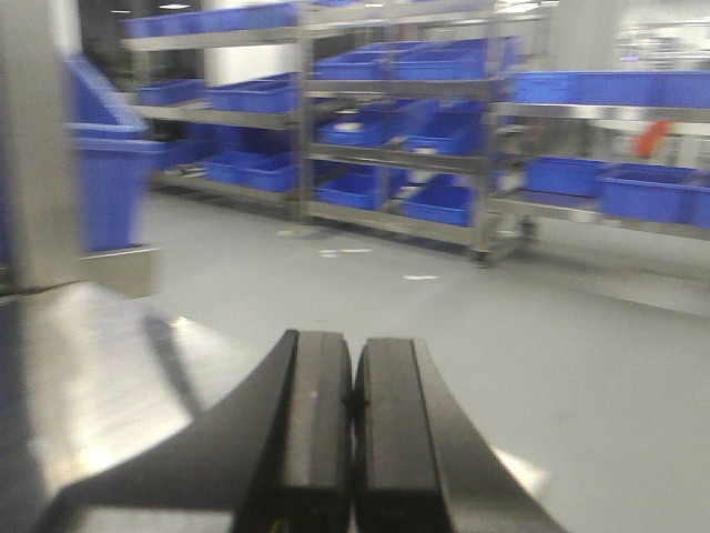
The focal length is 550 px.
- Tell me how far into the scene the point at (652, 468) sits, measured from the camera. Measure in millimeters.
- 1337 mm
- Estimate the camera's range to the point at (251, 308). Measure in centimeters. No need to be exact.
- 220 cm
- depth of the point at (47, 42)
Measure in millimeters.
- 532 mm
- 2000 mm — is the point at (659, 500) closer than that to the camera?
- Yes
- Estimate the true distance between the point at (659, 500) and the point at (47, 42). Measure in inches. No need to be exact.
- 57 in
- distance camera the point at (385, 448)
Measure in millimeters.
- 79 mm
